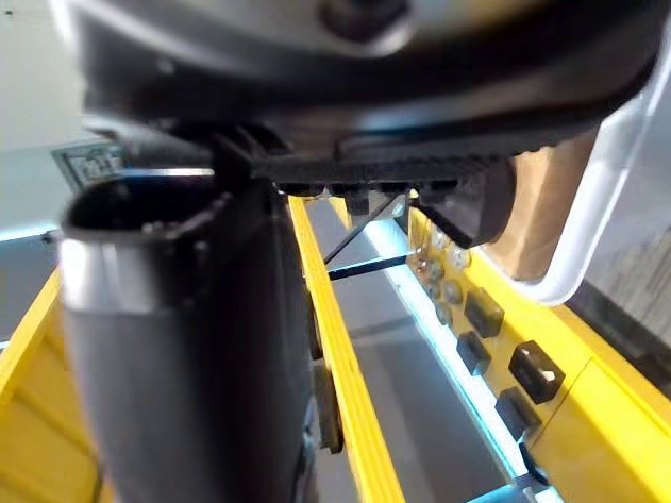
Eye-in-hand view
How far back from the lens is the spot at pixel (597, 438) in cm? Reply in plain English. I'd estimate 67.4 cm.
Is the gap between the camera and the spot at pixel (490, 121) smaller than 4 cm? Reply YES or NO. NO
Give me the direct distance from the spot at pixel (597, 438) to the spot at pixel (218, 383). Measure in cm. Reply in plain English. It's about 94.4 cm.
More than 50 cm between the camera and the spot at pixel (531, 401)? Reply YES or NO. YES
the spot at pixel (218, 383) vs the spot at pixel (640, 196), which is further away
Reply in plain English. That would be the spot at pixel (640, 196).
I'm checking: the spot at pixel (489, 129) further than 11 cm from the camera? Reply YES or NO. NO
Checking: how far is the spot at pixel (531, 401) from the spot at pixel (640, 196) in cm? Reply in plain English. About 82.5 cm apart.
If you stretched a string from the spot at pixel (512, 212) straight to the spot at pixel (489, 129), how long would it be in cm? Reply in plain English. About 34.0 cm apart.
